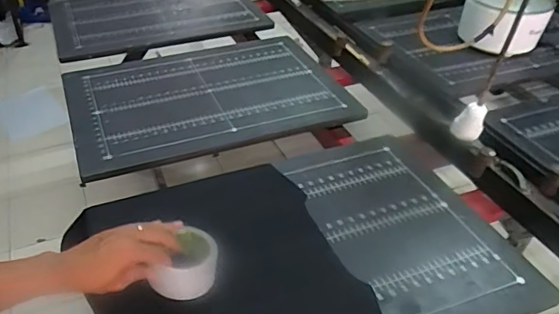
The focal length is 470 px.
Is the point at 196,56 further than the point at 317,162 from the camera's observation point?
Yes

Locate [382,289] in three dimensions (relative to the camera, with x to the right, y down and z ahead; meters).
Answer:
(0.139, 0.183, 0.676)

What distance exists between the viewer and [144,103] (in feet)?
3.220

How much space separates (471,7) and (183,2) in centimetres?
77.3

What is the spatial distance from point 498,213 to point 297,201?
1.127 ft

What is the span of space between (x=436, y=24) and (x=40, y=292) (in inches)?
48.15

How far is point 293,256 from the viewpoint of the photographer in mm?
730

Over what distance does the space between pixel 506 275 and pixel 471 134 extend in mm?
261

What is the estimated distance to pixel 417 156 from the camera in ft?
3.190

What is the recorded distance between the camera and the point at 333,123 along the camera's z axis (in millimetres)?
984

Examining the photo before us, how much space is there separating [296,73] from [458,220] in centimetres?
49.8

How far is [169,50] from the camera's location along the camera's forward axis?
120.4cm

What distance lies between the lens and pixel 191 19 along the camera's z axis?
130.1cm

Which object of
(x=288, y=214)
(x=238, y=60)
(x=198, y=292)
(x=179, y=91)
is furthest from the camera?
(x=238, y=60)

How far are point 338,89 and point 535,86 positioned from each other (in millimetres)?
453

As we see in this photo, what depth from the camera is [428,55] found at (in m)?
1.204

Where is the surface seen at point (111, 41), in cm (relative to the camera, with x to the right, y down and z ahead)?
(-44.2, -30.4, 119.9)

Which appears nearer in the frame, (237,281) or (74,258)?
(74,258)

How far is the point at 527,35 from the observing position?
1.180 m

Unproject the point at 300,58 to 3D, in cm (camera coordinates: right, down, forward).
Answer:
(4.8, -24.4, 119.1)

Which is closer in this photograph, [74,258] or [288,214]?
[74,258]

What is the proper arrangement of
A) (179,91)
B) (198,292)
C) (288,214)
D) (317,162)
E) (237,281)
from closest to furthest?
(198,292) → (237,281) → (288,214) → (317,162) → (179,91)

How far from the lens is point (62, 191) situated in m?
1.837
